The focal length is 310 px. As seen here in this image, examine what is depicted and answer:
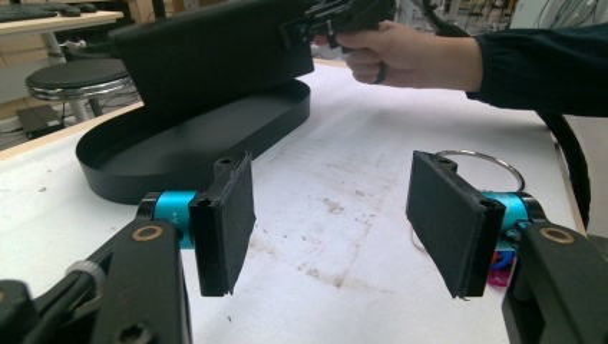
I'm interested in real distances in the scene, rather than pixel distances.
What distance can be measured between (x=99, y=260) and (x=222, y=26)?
295mm

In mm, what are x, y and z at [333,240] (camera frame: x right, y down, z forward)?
(21, 50, 229)

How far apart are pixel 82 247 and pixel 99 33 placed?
7.893ft

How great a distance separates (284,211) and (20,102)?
239.1 centimetres

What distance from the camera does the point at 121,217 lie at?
25.0 centimetres

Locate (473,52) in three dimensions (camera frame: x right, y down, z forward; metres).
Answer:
(0.199, -0.140, 0.362)

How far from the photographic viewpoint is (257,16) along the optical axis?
1.035ft

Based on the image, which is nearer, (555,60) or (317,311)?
(317,311)

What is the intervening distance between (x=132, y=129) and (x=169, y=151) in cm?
6.0

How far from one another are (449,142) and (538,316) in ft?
1.042

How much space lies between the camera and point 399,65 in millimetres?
371

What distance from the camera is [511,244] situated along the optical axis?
7.7 centimetres

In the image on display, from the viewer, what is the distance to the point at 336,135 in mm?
372

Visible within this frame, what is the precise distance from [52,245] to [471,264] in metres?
0.270

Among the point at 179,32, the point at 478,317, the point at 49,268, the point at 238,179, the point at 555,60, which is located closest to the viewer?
the point at 238,179

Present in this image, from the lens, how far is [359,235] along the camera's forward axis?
0.233m

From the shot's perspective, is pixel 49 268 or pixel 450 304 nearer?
pixel 450 304

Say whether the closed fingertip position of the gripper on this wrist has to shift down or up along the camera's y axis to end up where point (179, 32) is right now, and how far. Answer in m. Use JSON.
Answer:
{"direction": "up", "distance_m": 0.142}

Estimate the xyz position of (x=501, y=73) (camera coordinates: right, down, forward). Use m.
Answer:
(0.228, -0.114, 0.358)

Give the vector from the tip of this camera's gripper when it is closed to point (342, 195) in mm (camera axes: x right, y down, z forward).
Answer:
(24, 13, 161)

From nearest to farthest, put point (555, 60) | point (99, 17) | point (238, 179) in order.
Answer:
point (238, 179) → point (555, 60) → point (99, 17)

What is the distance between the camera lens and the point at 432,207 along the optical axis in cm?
9.4

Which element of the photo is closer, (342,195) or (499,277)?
(499,277)

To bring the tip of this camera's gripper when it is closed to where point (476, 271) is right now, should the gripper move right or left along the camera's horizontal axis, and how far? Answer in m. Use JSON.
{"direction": "right", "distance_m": 0.033}

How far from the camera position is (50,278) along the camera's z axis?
7.88 inches

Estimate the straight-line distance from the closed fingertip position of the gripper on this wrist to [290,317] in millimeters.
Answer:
102

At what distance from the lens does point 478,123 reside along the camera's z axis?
40.1cm
